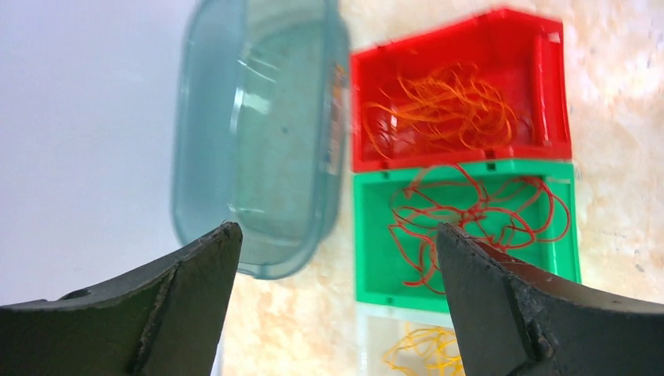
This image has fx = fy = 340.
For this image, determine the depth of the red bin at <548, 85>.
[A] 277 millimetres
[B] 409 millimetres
[A] 277 millimetres
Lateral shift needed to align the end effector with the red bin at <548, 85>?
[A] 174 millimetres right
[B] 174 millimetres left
[A] 174 millimetres right
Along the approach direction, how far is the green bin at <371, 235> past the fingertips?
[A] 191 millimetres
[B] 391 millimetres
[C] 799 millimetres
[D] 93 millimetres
[D] 93 millimetres
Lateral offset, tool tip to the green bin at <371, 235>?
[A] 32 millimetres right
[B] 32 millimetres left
[A] 32 millimetres right
